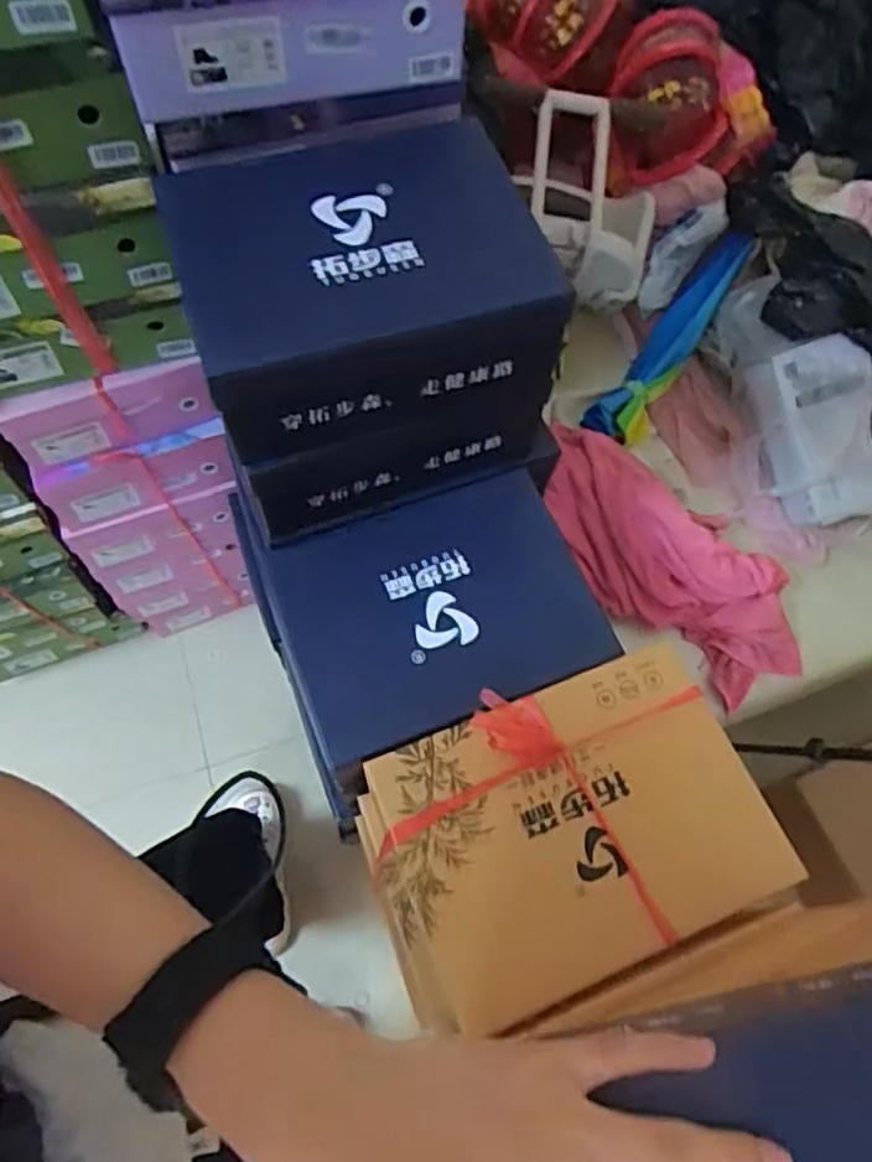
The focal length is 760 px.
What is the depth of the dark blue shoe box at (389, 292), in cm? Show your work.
Opposite edges: (194, 339), (551, 248)
True span ≈ 32.7 cm
Span in the image = √((551 - 194)² + (339 - 248)²) = 368 px
Depth = focal length · true span / span in the image = 760 · 32.7 / 368 = 67.5 cm
